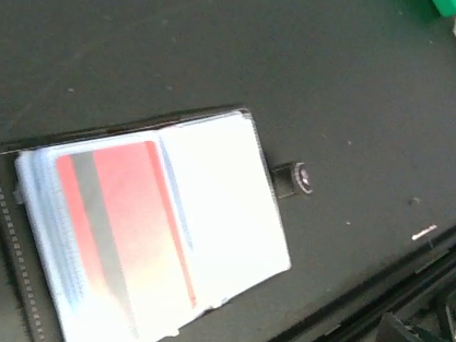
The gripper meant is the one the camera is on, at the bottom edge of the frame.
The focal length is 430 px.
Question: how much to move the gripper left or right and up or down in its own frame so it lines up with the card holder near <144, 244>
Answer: Left by 1.7 centimeters, down by 3.5 centimeters.

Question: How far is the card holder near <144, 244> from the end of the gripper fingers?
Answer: ~10.1 centimeters.

